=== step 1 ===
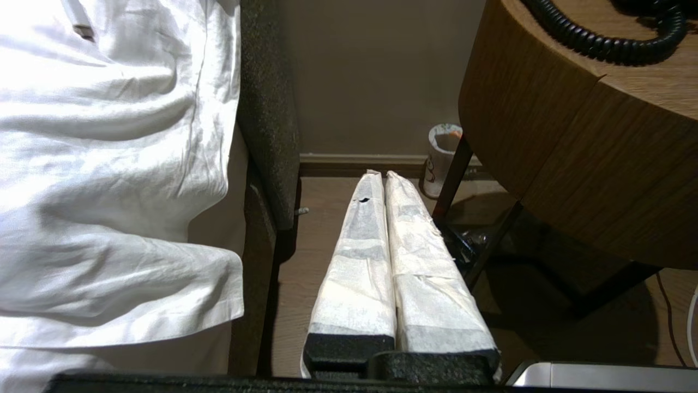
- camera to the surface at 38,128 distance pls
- 19.8cm
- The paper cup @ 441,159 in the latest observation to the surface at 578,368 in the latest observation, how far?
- 49.6cm
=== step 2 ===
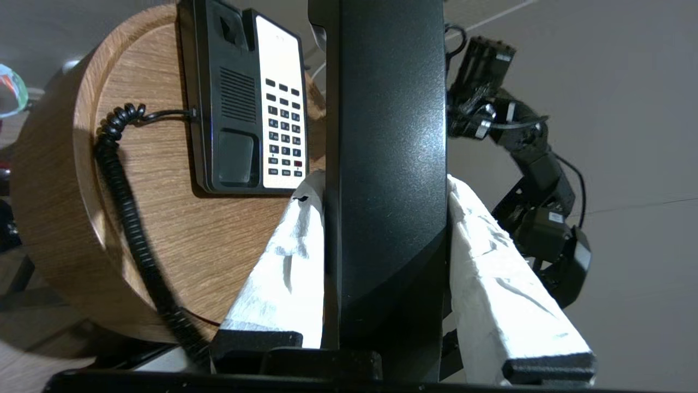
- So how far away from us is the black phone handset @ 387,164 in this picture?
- 9.3cm
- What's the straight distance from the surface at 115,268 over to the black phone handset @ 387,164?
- 28.3cm
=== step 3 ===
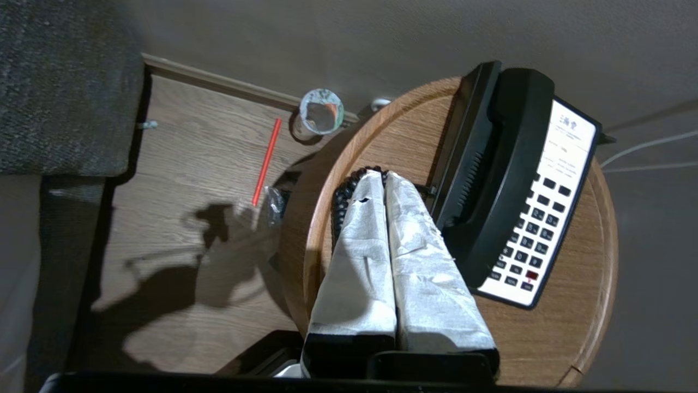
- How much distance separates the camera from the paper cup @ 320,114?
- 76.5cm
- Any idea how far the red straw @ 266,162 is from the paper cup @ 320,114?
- 22.1cm
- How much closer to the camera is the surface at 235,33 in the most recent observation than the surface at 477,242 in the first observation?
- 29.7cm
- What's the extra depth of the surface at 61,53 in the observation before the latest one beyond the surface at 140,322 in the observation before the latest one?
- 21.5cm
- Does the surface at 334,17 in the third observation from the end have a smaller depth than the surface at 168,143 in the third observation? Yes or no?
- yes
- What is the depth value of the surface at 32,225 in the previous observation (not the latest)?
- 31.0cm
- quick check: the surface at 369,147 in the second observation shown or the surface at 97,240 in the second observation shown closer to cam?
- the surface at 369,147 in the second observation shown
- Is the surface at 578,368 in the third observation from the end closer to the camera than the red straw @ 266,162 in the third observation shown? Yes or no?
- yes
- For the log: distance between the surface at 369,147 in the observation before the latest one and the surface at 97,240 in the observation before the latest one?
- 27.8cm
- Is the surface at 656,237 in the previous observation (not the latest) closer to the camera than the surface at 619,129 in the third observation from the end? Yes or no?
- no
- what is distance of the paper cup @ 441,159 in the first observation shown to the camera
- 82.0cm
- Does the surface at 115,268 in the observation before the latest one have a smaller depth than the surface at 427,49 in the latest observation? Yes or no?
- yes
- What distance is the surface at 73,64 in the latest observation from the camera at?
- 39.5cm
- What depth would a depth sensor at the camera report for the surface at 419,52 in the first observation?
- 68.9cm
